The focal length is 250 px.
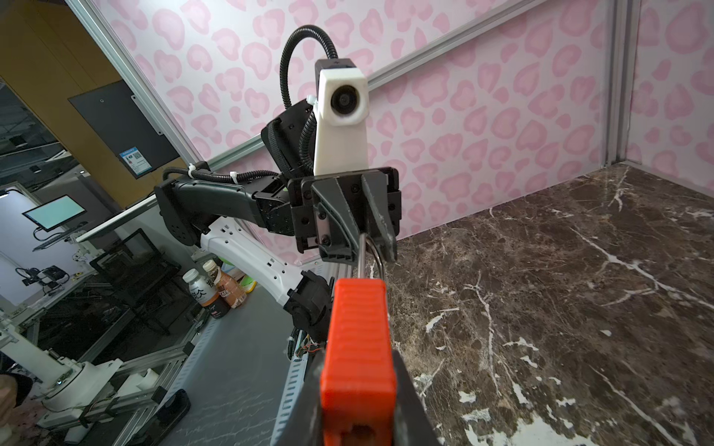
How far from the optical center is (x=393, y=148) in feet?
2.237

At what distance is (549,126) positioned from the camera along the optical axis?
632 millimetres

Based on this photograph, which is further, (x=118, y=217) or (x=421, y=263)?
(x=118, y=217)

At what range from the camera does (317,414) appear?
0.064 meters

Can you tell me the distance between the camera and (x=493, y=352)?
1.290 feet

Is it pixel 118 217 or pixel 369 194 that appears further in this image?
pixel 118 217

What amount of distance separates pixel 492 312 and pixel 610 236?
260 mm

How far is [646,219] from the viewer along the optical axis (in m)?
0.458

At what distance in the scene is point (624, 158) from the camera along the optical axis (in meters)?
0.621

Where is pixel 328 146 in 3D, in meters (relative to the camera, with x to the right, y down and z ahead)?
(-0.022, -0.060, 0.208)

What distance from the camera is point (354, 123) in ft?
0.608

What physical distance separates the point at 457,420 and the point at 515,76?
26.33 inches

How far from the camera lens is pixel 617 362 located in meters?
0.322

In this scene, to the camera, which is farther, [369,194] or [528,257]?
[528,257]

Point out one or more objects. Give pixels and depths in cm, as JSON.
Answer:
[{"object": "bottle", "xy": [202, 296], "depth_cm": 75.0}, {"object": "blue notice", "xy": [134, 160], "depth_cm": 72.6}]

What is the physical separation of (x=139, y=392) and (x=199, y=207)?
57.7 centimetres

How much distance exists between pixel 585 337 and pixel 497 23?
0.561 meters

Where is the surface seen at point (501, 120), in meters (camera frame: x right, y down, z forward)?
(0.369, -0.244, 0.633)
